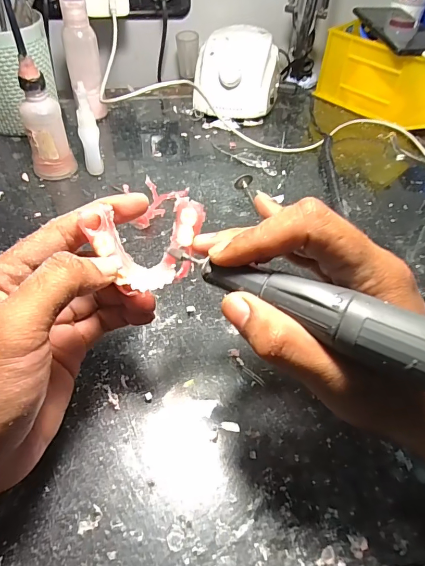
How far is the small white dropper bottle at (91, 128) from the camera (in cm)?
38.6
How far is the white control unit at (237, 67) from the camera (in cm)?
51.0
